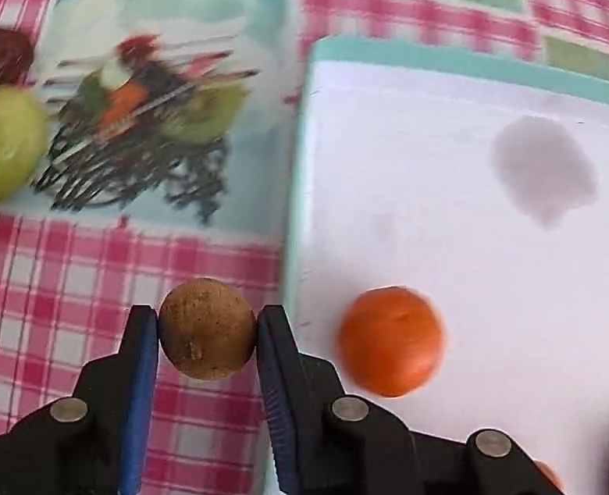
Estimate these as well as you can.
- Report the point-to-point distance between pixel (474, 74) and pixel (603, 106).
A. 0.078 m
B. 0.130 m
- A.
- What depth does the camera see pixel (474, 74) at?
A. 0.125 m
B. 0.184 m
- B.
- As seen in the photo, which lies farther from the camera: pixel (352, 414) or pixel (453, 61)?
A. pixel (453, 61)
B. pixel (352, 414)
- A.
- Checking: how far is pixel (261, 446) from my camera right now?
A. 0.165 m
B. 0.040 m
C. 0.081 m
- A.
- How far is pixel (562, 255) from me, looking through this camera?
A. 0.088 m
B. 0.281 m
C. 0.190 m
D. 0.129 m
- C.
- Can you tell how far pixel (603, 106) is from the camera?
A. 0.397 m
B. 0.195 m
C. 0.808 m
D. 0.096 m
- B.
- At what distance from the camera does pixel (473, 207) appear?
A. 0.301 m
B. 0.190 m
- B.
